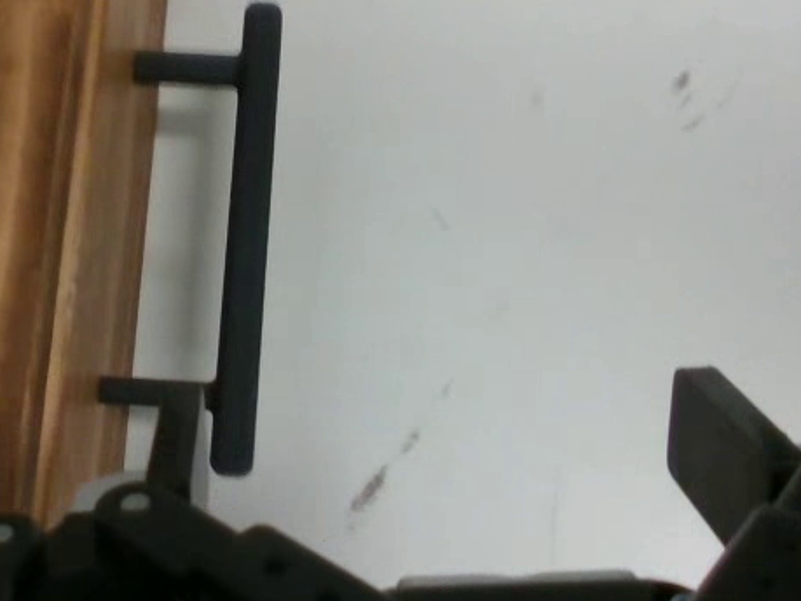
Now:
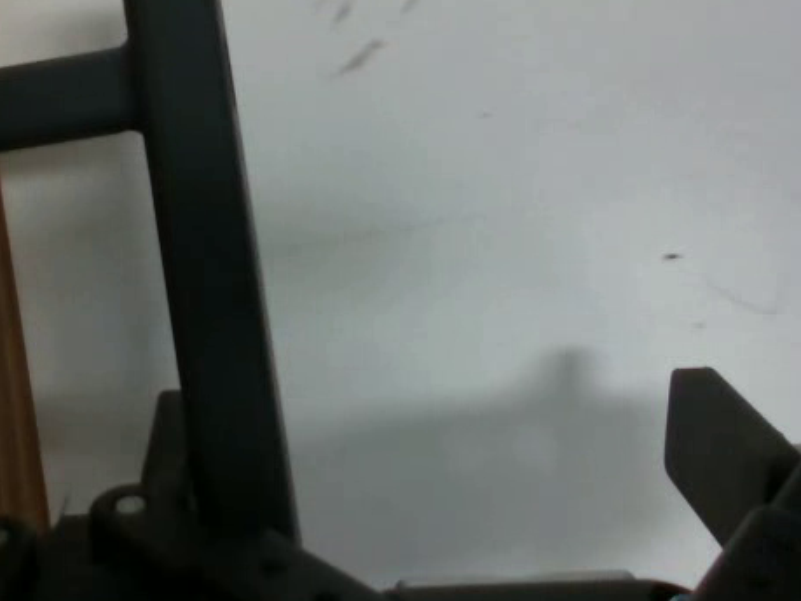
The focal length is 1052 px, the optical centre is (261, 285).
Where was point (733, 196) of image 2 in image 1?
out of view
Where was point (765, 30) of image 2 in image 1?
out of view
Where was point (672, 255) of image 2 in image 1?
out of view
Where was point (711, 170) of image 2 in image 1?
out of view
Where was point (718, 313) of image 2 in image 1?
out of view
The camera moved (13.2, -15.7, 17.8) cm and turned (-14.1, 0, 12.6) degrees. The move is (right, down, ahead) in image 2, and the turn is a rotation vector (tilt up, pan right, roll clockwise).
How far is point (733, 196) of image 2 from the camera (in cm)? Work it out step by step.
Same point in image 1: out of view, so can't triangulate
Depth by eye: about 21.6 cm
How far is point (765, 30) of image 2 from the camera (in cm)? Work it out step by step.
Same point in image 1: out of view, so can't triangulate
Depth by eye: about 21.6 cm
